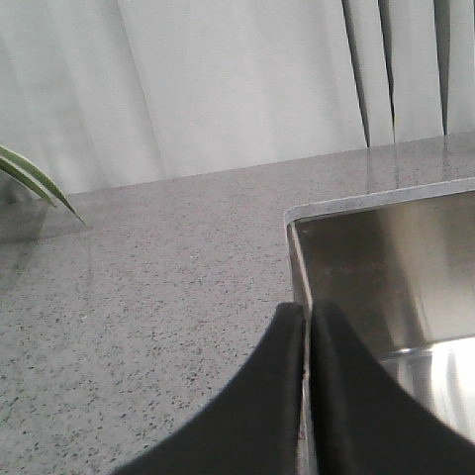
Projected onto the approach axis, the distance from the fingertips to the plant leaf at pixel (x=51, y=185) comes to 36.6 cm.
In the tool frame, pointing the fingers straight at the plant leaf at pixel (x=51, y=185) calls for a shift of 24.5 cm left and 7.9 cm down.
